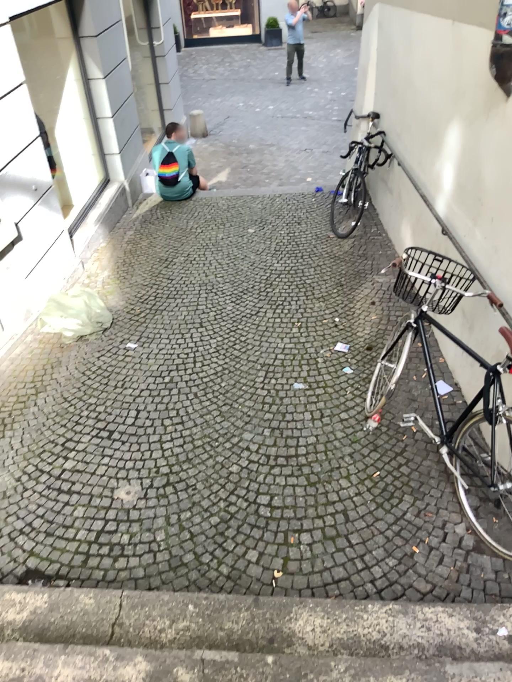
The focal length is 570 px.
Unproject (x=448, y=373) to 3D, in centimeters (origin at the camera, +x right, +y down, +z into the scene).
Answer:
(122, 25, 358)

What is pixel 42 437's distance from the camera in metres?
3.44

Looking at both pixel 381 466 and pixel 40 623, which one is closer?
pixel 40 623

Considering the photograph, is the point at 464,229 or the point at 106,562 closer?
the point at 106,562

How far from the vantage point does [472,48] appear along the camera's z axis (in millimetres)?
3119

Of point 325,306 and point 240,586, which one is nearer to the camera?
point 240,586

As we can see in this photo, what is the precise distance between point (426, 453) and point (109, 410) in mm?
1958

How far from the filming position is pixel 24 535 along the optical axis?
2.87 metres

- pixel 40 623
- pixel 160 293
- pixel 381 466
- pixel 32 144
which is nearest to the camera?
pixel 40 623

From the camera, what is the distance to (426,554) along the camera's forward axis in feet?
8.69

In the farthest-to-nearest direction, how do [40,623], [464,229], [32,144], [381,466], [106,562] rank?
[32,144] → [464,229] → [381,466] → [106,562] → [40,623]

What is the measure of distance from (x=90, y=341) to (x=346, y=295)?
2.10m

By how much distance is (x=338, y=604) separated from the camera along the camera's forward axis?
236 cm

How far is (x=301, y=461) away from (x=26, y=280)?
255cm

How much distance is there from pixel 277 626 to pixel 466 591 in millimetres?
873

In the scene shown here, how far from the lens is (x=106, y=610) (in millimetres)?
2330

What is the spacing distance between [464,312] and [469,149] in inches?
37.5

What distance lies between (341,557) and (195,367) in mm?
1774

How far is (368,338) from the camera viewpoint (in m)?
4.20

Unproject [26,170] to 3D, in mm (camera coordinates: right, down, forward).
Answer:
(-1698, -1216, 4223)

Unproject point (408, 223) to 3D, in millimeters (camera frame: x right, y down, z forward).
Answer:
(1238, -889, 4586)

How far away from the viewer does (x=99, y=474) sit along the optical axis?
3182 mm

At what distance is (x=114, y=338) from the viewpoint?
4332mm
